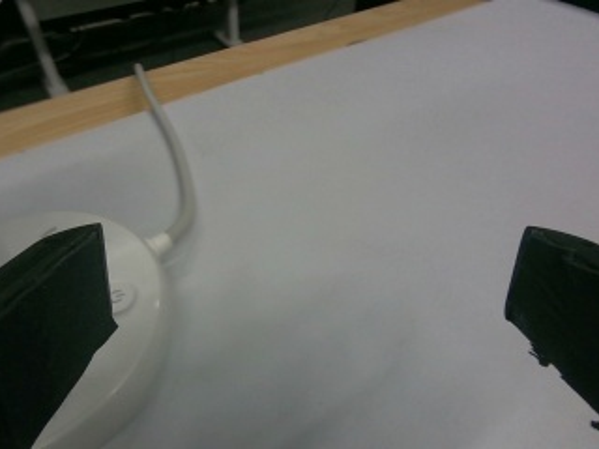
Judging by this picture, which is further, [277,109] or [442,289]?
[277,109]

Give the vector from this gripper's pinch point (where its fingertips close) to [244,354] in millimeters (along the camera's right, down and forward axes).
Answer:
(-26, 51, 69)

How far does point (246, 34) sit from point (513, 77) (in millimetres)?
1389

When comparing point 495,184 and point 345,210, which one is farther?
point 495,184

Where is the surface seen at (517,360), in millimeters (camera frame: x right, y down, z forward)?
(99, 62, 192)

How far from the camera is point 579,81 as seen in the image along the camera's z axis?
1.237ft

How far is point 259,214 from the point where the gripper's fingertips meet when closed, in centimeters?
13.1

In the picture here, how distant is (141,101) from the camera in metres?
0.342

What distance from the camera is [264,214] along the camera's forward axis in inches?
9.54

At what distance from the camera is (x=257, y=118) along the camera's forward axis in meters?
0.308

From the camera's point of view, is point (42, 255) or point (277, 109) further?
point (277, 109)

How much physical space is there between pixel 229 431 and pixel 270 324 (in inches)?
1.99

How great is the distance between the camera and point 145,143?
0.913ft

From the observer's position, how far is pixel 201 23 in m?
1.584

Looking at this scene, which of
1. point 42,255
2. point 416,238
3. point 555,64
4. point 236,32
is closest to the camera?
point 42,255

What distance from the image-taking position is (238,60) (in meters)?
0.390

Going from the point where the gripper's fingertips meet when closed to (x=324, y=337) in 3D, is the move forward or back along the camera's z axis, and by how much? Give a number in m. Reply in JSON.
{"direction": "forward", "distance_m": 0.078}

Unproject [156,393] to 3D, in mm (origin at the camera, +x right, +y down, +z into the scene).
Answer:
(-61, 72, 167)

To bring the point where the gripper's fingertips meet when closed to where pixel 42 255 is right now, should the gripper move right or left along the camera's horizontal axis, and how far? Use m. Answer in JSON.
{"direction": "left", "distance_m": 0.049}

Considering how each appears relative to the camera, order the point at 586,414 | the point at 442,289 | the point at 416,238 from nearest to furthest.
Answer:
1. the point at 586,414
2. the point at 442,289
3. the point at 416,238

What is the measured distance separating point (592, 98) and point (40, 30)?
1.543m

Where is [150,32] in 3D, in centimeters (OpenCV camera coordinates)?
(-58.2, -75.0, 154.2)

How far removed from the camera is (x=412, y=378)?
182mm

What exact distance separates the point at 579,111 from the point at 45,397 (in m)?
0.404

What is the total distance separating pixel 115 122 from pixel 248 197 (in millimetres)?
127

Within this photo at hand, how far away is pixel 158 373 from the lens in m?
0.173

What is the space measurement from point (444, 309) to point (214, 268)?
0.119 metres
